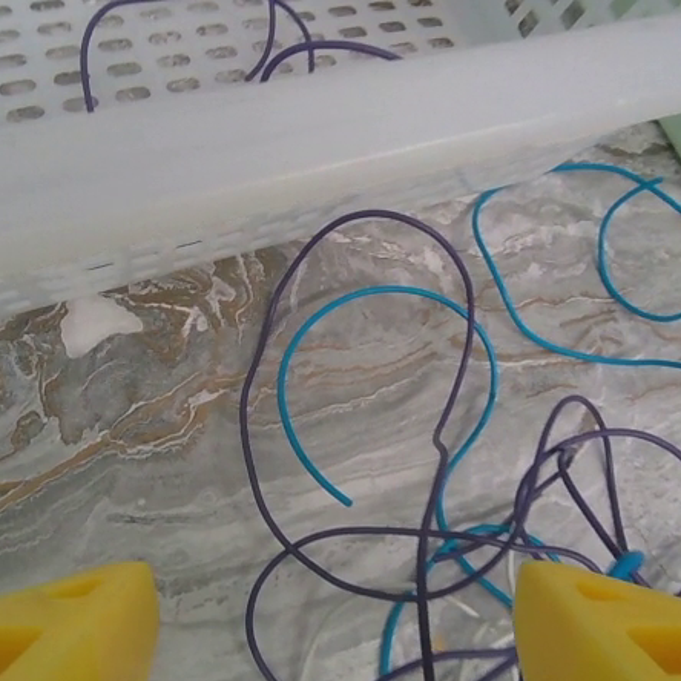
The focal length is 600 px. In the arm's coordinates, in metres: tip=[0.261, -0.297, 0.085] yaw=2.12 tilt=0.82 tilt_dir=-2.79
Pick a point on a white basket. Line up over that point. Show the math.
White basket: pixel (59, 206)
Going straight down, the gripper lands at: (281, 593)
Gap right in the image ~ -0.038 m
Gap up in the image ~ 0.039 m
Image right, in the arm's axes = (cos(yaw), sin(yaw)) = (cos(2.12), sin(2.12)) = (-0.522, 0.853)
Image up, in the arm's axes = (-sin(yaw), cos(yaw)) = (-0.853, -0.522)
Move = gap right * image right + gap up * image up = -0.038 * (-0.522, 0.853) + 0.039 * (-0.853, -0.522) = (-0.013, -0.053) m
Goal = tip + move = (0.261, -0.297) + (-0.013, -0.053) = (0.248, -0.350) m
Length of the move = sqrt((-0.013)**2 + (-0.053)**2) = 0.055 m
Lined up to begin with (within 0.02 m)? 0.055 >= 0.02, so no
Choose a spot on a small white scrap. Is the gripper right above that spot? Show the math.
Small white scrap: pixel (95, 318)
Going straight down, the gripper lands at: (281, 593)
Gap right in the image ~ -0.054 m
Gap up in the image ~ 0.072 m
Image right, in the arm's axes = (cos(yaw), sin(yaw)) = (cos(2.12), sin(2.12)) = (-0.522, 0.853)
Image up, in the arm's axes = (-sin(yaw), cos(yaw)) = (-0.853, -0.522)
Move = gap right * image right + gap up * image up = -0.054 * (-0.522, 0.853) + 0.072 * (-0.853, -0.522) = (-0.033, -0.084) m
Goal = tip + move = (0.261, -0.297) + (-0.033, -0.084) = (0.228, -0.381) m
Length of the move = sqrt((-0.033)**2 + (-0.084)**2) = 0.090 m
Lined up (within 0.02 m)? 0.090 >= 0.02, so no
